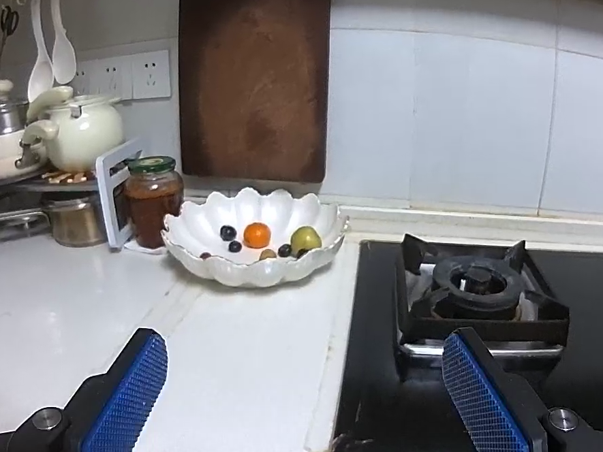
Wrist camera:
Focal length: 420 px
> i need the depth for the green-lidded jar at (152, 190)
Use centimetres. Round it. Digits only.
65
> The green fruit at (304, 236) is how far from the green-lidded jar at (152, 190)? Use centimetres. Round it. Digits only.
25
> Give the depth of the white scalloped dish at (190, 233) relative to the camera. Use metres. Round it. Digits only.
0.67
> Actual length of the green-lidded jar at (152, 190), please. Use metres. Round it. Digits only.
0.15
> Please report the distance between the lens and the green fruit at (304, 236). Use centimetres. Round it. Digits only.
63
